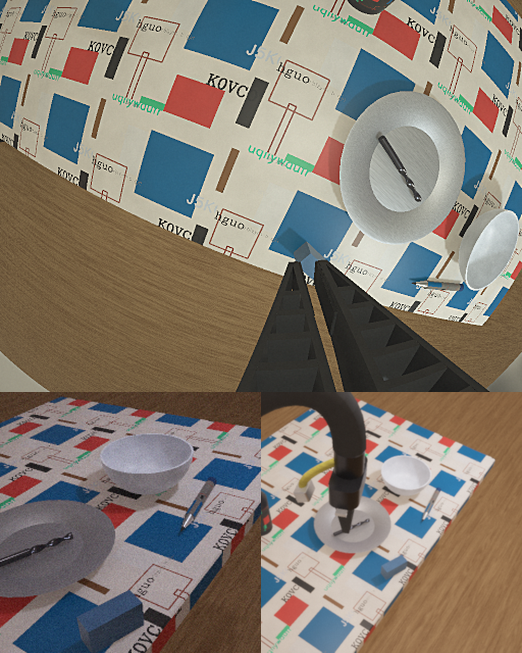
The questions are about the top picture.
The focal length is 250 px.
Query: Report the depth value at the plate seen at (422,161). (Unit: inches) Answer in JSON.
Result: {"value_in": 10.4}
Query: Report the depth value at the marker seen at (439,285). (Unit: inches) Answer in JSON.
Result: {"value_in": 12.2}
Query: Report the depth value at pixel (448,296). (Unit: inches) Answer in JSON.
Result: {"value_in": 13.1}
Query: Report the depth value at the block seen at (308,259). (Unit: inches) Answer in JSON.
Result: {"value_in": 10.7}
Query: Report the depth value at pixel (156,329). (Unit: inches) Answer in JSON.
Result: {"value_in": 46.3}
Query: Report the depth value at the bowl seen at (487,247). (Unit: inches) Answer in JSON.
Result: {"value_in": 11.6}
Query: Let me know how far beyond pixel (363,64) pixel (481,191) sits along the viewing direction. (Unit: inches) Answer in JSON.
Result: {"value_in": 1.6}
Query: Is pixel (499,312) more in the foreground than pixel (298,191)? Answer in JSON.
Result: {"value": false}
